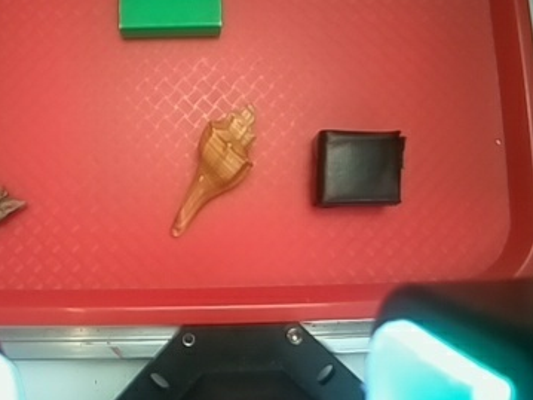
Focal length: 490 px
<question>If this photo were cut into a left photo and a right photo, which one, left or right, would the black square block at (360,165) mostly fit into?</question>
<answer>Right.</answer>
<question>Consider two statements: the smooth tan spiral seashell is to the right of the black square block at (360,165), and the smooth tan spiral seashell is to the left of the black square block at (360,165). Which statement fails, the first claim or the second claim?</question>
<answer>The first claim.</answer>
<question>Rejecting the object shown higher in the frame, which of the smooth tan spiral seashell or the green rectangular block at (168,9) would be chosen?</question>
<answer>The smooth tan spiral seashell.</answer>
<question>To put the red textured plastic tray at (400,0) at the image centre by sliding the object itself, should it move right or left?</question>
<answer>Left.</answer>
